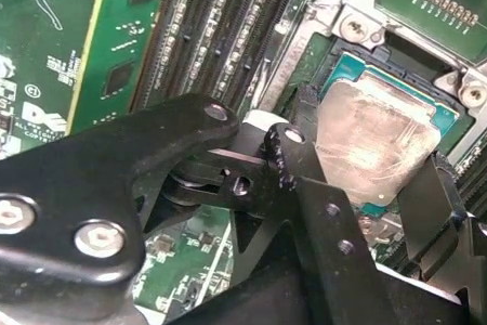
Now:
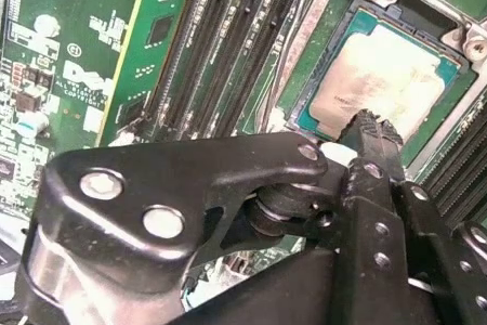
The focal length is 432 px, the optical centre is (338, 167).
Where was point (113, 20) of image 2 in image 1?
[72, 60]
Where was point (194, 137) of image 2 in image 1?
hidden
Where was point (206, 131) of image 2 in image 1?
hidden
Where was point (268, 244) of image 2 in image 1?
on the gripper
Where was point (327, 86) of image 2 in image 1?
hidden
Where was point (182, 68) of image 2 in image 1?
hidden
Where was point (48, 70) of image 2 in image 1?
[5, 112]
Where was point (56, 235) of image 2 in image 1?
out of view
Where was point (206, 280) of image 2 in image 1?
hidden
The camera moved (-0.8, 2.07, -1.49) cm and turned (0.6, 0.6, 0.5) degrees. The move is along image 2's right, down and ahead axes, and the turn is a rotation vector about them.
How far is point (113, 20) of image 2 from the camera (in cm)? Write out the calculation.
Match in image 1: (72, 60)
Lens distortion: small
With the camera's turn undone = (72, 60) rotated by (-0.6, -0.6, -0.5) degrees = (65, 66)
Parallax in x = 65 - 113 = -48 px
Pixels from centre = 65 - 338 = -273 px
Depth = (focal length · move right - pixels from centre · move ahead) / parallax = (432 · (-0.8) - (-273) · (-1.49)) / (-48) = (-345.6 - 406.77) / (-48) = -752.37 / (-48) = 15.7 cm
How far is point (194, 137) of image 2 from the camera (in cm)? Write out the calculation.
Match in image 1: hidden, so can't triangulate
Depth by eye ≈ 18.1 cm
